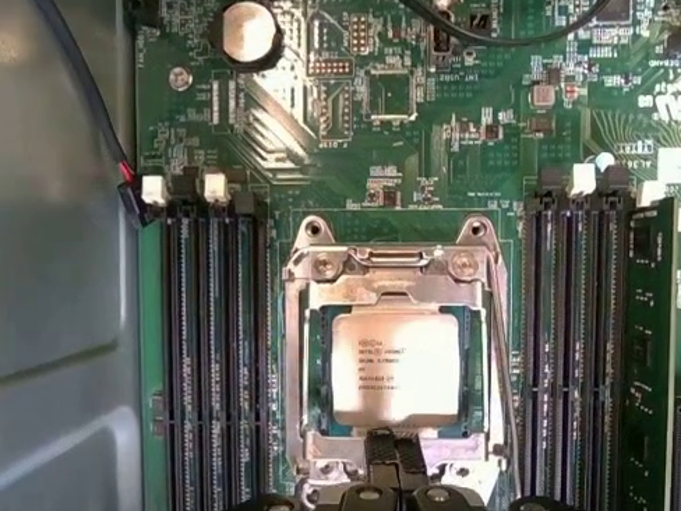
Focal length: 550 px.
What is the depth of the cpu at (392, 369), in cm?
18.5
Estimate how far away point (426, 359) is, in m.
0.183
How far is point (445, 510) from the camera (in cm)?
10.5
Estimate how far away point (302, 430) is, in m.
0.192
